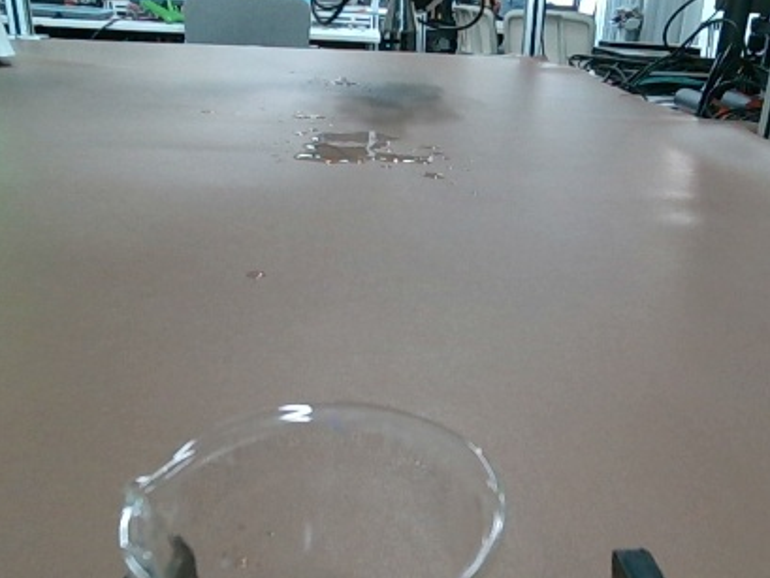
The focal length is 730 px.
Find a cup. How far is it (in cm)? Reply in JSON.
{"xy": [307, 546], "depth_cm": 17.5}
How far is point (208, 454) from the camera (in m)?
0.191
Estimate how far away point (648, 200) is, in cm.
51.2
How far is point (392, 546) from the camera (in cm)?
17.8
